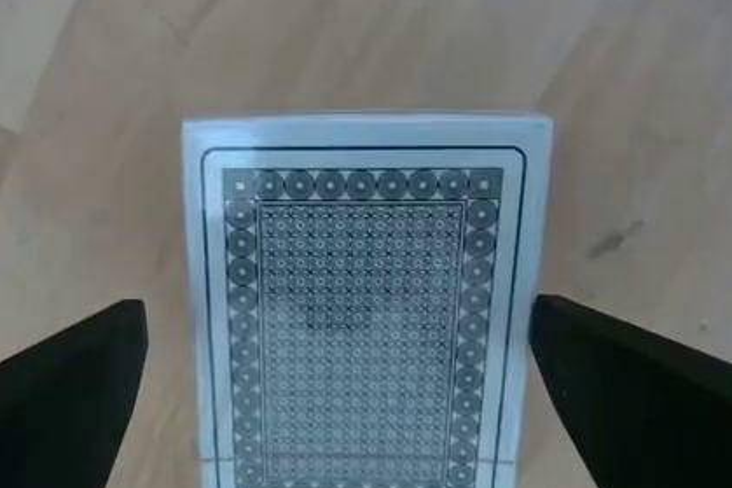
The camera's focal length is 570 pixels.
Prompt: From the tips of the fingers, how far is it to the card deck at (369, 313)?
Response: 0.7 centimeters

